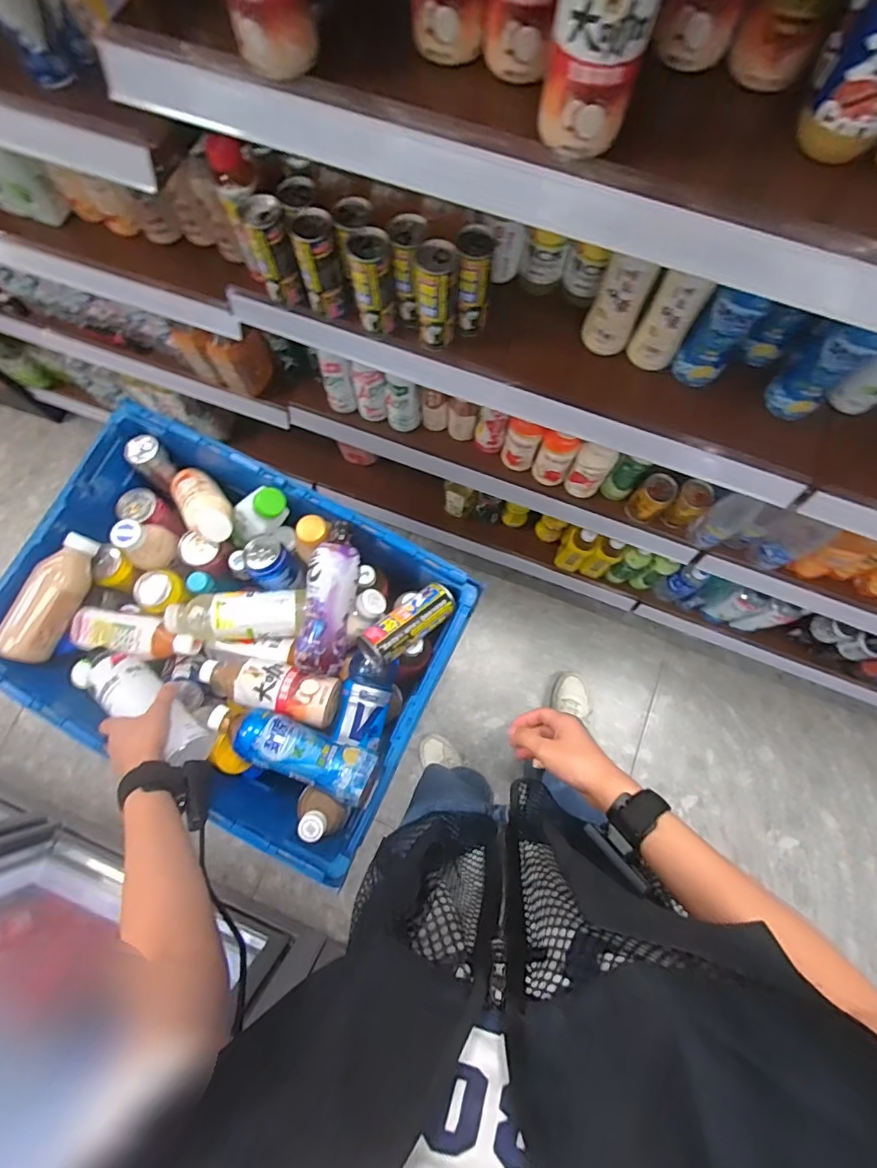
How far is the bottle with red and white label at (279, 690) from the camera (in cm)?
68.6
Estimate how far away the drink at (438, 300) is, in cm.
67.6
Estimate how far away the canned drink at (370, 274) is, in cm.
67.6
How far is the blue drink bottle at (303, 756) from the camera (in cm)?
63.1
